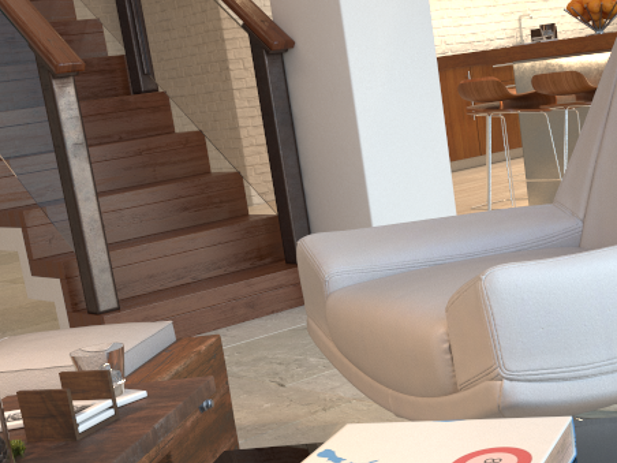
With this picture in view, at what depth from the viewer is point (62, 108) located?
14.2ft

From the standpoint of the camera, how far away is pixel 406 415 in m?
2.37

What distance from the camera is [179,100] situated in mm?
5485

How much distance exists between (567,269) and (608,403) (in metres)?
0.26

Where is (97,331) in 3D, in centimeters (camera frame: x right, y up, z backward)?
(-44, -21, -258)

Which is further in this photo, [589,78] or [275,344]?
[589,78]

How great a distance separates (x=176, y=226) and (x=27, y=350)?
264 cm

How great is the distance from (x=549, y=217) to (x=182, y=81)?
2.90 m

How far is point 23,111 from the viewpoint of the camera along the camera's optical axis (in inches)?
183

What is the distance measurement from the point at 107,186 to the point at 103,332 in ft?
8.86

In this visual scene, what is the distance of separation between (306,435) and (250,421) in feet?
0.86

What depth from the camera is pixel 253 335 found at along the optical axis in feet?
14.5

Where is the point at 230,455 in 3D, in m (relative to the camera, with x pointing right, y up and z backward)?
(-0.12, -0.34, -1.80)

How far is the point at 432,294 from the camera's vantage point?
236cm

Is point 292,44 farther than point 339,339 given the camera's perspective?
Yes

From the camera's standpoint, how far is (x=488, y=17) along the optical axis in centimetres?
1091

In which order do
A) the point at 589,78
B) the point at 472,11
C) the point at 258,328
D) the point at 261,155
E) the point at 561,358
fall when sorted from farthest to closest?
the point at 472,11
the point at 589,78
the point at 261,155
the point at 258,328
the point at 561,358

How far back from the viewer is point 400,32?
471 centimetres

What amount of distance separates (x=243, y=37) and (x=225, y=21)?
0.13 m

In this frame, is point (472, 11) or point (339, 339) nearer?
point (339, 339)

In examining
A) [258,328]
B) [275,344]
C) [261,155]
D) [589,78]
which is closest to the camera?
[275,344]

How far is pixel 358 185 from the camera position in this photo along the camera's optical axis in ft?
15.3

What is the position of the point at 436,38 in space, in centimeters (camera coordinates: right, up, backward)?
(112, 167, -1055)
